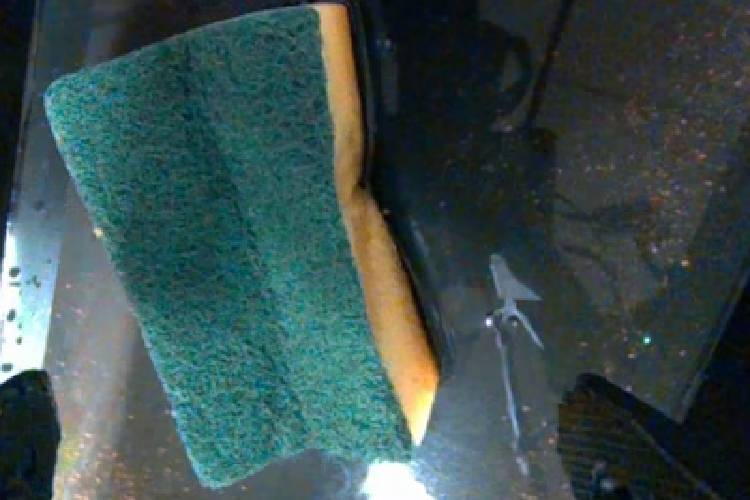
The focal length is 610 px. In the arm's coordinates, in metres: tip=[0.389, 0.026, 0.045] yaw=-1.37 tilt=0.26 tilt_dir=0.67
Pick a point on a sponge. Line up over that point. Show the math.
Sponge: at (239, 248)
Where the gripper would land: (316, 348)
Offset right in the image ~ -0.014 m
Offset up in the image ~ 0.019 m
Image right, in the arm's axes = (cos(yaw), sin(yaw)) = (cos(-1.37), sin(-1.37)) = (0.199, -0.980)
Image up, in the arm's axes = (-sin(yaw), cos(yaw)) = (0.980, 0.199)
Move = offset right * image right + offset up * image up = -0.014 * (0.199, -0.980) + 0.019 * (0.980, 0.199) = (0.016, 0.018) m
Goal = tip + move = (0.389, 0.026) + (0.016, 0.018) = (0.405, 0.044) m
Distance to move = sqrt(0.016**2 + 0.018**2) = 0.024 m
Lined up already (within 0.02 m)? 0.024 >= 0.02, so no
